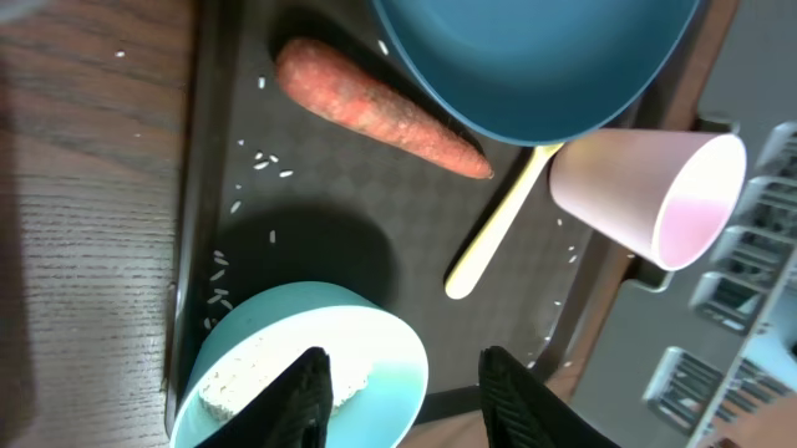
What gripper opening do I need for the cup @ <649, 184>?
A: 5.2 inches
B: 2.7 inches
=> B
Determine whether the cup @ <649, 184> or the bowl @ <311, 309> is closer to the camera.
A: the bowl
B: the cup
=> A
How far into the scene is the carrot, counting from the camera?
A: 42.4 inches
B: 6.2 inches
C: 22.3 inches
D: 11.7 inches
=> B
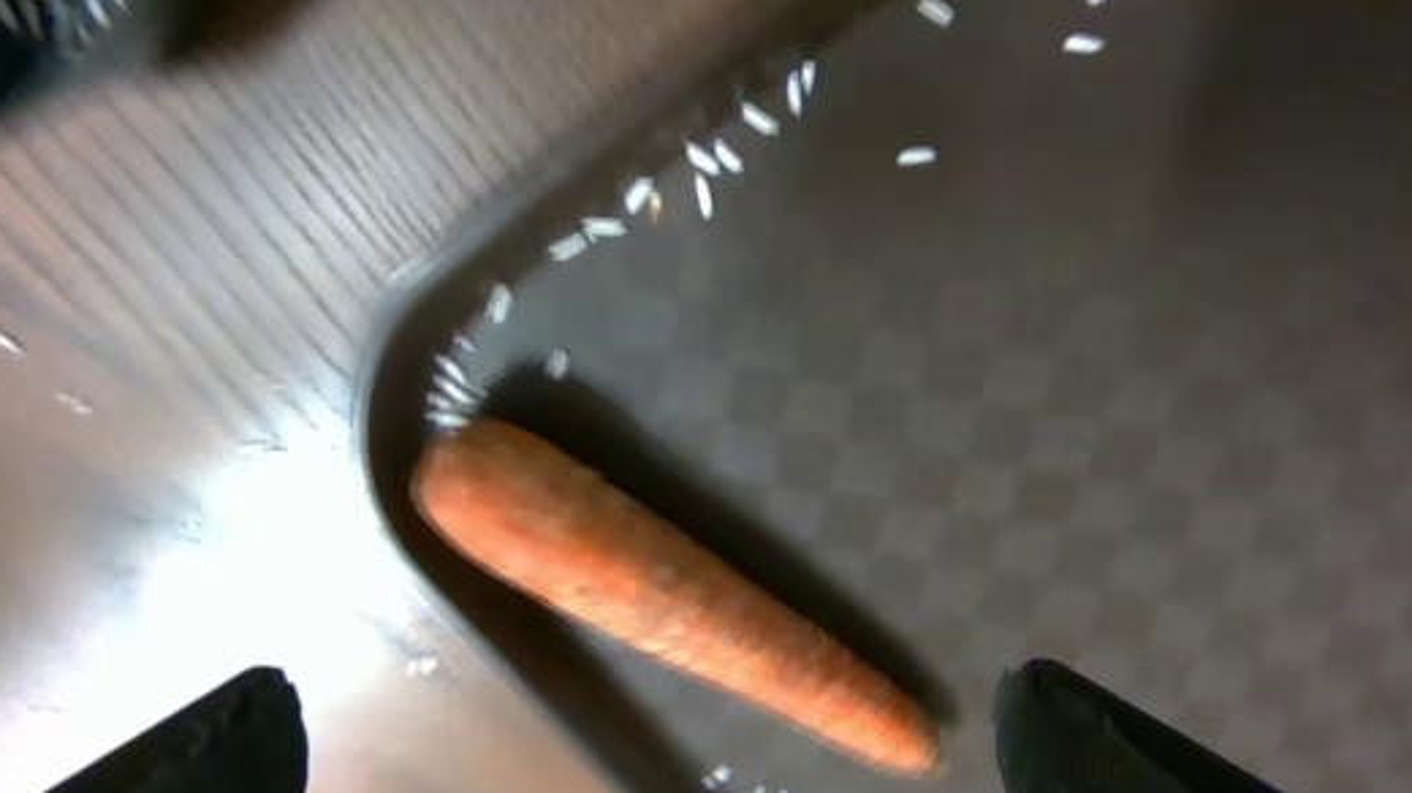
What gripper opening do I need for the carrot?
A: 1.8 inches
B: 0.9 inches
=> B
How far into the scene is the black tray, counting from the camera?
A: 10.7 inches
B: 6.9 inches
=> B
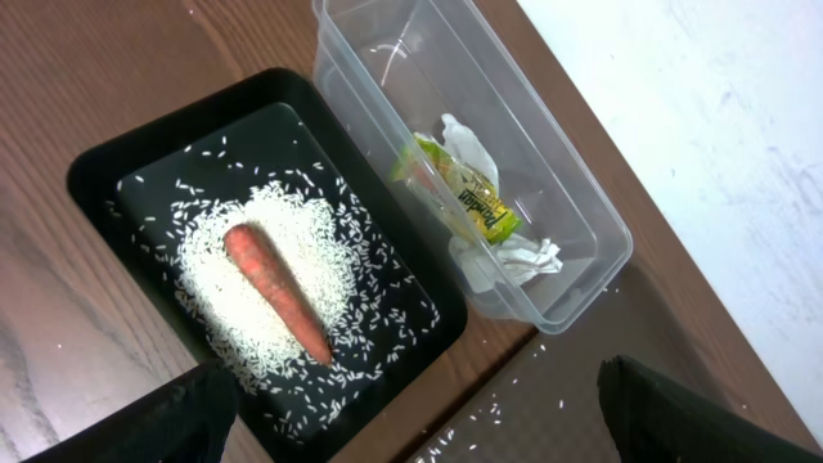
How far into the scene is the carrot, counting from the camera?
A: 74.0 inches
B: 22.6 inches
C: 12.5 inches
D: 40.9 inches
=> C
